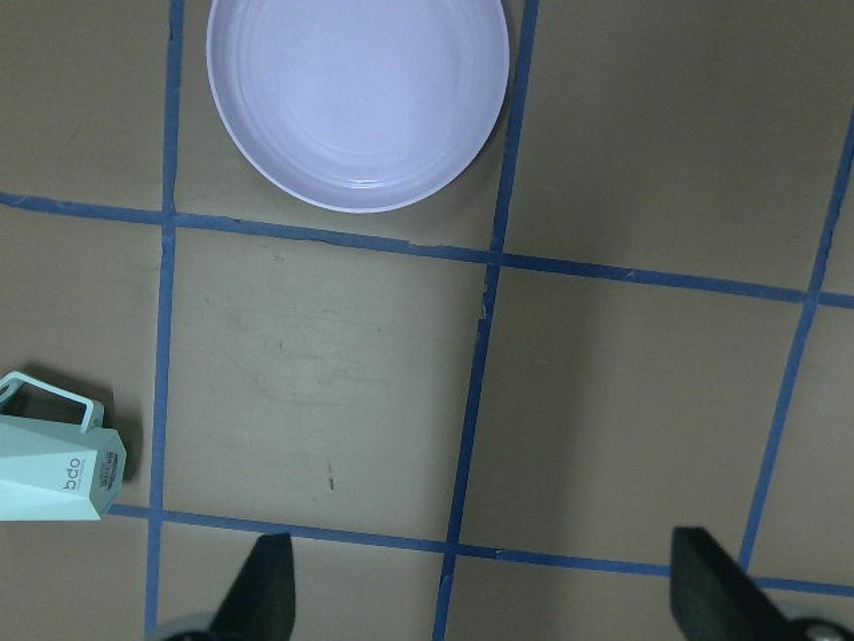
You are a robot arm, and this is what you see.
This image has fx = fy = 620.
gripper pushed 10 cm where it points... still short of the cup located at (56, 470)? Yep.
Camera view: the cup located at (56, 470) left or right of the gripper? Left.
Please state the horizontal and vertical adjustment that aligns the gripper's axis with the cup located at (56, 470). 27.4 cm to the left; 7.5 cm down.
